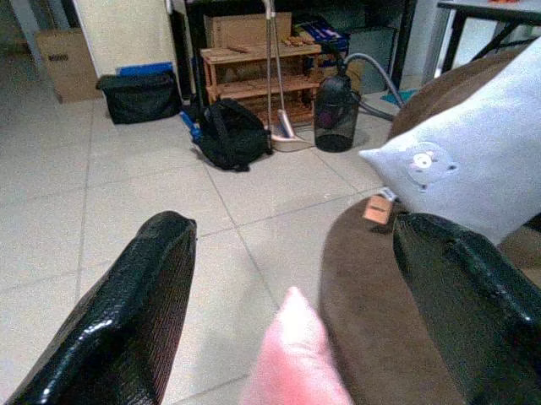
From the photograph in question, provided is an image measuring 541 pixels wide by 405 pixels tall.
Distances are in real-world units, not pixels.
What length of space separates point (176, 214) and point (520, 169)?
1.906 ft

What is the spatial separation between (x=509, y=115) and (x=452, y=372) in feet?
1.896

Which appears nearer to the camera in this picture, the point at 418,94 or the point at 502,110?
the point at 502,110

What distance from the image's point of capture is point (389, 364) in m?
0.456

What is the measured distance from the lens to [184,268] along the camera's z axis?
0.289 ft

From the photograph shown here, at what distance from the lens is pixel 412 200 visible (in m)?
0.575

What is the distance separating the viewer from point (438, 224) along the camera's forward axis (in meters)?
0.083

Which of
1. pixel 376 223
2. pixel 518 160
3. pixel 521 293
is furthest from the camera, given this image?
pixel 376 223

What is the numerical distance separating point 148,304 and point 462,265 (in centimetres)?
6.2

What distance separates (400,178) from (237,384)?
2.045 feet

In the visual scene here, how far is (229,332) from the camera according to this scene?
0.936m

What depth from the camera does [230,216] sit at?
4.431ft

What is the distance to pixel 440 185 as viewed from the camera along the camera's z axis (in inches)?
21.36

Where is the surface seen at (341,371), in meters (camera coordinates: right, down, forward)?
(0.102, 0.250, 0.498)

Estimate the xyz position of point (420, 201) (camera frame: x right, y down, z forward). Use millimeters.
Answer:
(246, 1, 563)

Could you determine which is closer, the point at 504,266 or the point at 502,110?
the point at 504,266

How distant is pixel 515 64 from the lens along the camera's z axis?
0.572 metres

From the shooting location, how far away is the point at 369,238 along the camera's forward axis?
645mm

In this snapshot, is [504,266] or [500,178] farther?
[500,178]

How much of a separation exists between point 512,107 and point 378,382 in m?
0.456

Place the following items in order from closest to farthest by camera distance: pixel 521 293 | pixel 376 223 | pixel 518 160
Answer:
pixel 521 293 < pixel 518 160 < pixel 376 223

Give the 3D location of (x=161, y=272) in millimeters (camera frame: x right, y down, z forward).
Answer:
(-22, 14, 68)

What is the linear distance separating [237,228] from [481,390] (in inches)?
48.65
